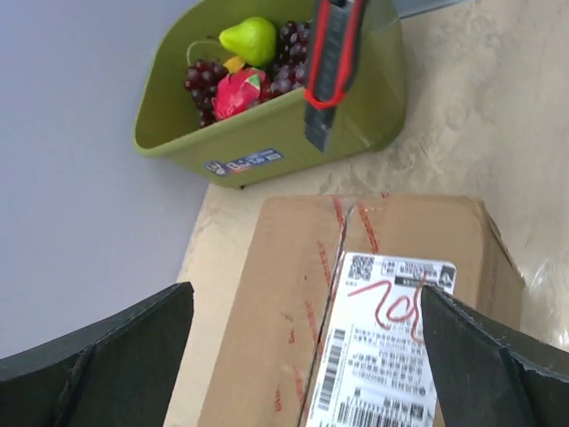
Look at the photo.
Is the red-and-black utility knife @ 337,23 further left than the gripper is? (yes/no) No.
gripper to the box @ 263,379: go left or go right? left
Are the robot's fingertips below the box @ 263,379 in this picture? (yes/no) No.
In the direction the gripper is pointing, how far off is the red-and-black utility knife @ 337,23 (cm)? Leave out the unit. 16.2
